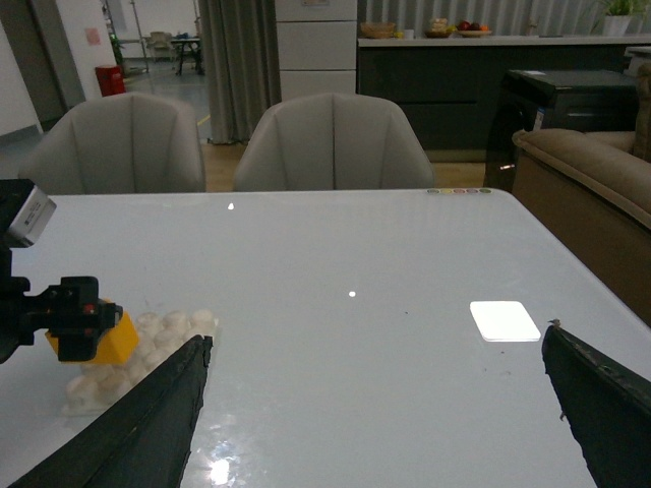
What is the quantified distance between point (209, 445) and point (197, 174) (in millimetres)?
730

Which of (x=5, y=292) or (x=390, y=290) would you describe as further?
(x=390, y=290)

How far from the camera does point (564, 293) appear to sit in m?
0.557

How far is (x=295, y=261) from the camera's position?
2.114 feet

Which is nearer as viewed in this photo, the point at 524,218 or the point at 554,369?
the point at 554,369

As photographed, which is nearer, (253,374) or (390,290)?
(253,374)

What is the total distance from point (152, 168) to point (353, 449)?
887 millimetres

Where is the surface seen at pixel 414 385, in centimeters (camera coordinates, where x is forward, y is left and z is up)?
(42.3, -9.3, -14.3)

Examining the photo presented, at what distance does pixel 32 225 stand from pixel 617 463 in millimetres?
337

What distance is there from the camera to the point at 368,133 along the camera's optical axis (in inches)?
38.55

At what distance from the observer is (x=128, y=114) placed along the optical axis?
39.48 inches

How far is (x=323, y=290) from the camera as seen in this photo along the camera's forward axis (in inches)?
22.56

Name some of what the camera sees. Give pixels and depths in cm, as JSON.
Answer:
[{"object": "yellow block", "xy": [110, 341], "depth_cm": 36.2}]

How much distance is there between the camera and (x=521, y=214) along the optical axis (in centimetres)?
78.2

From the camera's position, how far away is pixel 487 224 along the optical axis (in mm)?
748

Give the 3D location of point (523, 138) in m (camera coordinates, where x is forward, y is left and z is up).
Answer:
(1.569, -0.770, 0.430)

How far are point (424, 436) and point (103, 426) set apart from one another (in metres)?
0.358

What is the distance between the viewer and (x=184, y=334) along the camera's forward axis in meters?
0.444
